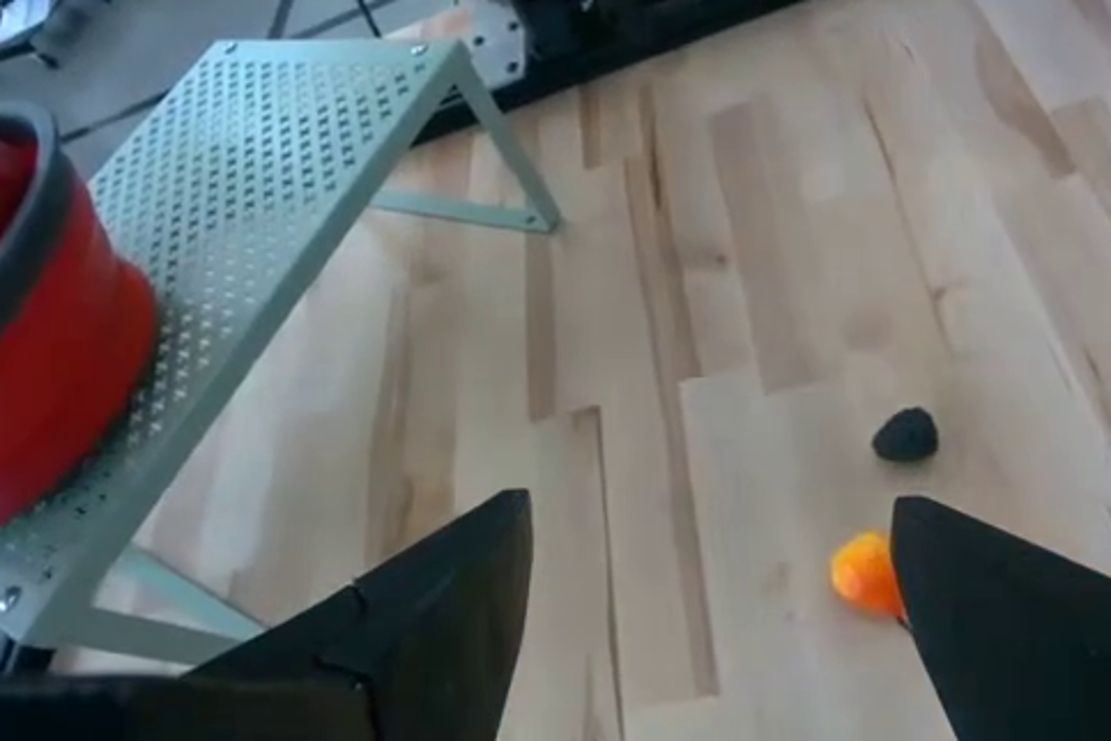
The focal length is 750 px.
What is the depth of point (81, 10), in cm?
362.0
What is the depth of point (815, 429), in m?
0.350
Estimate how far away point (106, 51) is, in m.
3.266
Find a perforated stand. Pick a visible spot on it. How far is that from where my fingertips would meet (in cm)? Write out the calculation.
Where the fingertips would meet: at (715, 523), depth ≈ 11.0 cm
Perforated stand: at (238, 182), depth ≈ 37.6 cm
Ahead = object depth - fingertip depth = 37.6 - 11.0 = 26.6 cm
Right of the fingertips ≈ -21.7 cm
Down from the fingertips ≈ -12.6 cm
Straight-line distance = sqrt(ahead^2 + right^2 + down^2) = sqrt(26.6^2 + (-21.7)^2 + (-12.6)^2) = 36.6 cm
